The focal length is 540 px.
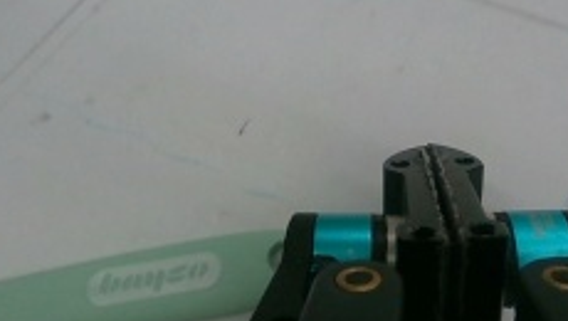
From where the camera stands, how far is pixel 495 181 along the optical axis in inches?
4.31

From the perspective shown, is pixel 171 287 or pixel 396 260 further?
pixel 171 287

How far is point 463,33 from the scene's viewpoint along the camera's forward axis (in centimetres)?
13.0

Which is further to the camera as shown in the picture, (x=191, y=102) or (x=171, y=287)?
(x=191, y=102)

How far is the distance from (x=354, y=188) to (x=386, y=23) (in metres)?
0.047

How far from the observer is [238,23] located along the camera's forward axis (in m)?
0.140

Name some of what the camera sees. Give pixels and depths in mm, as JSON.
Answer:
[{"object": "green handle", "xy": [35, 307], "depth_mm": 110}]

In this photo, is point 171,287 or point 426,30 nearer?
point 171,287

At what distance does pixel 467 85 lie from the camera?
0.401ft

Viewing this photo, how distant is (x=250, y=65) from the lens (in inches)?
5.24

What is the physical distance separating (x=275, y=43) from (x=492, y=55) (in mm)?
54

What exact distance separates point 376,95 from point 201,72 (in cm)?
4.2

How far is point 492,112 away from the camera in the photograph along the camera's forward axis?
0.387 ft

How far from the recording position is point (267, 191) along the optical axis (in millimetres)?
116

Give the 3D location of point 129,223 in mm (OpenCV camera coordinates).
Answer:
(-31, 13, 117)

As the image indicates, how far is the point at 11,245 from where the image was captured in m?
0.118

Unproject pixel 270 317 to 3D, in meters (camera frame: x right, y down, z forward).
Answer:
(-0.001, 0.020, 0.069)

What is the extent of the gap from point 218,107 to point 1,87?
0.173 feet
